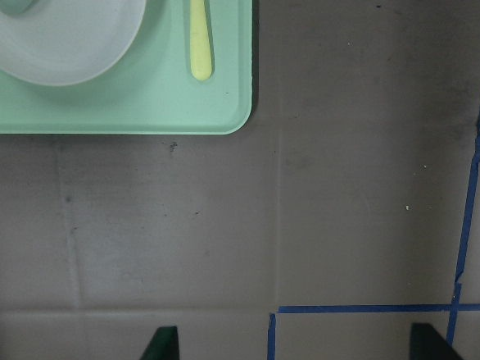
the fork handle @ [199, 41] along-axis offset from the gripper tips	10.2in.
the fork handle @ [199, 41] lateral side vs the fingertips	Left.
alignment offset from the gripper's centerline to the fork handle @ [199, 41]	3.2in to the left / 7.9in up.
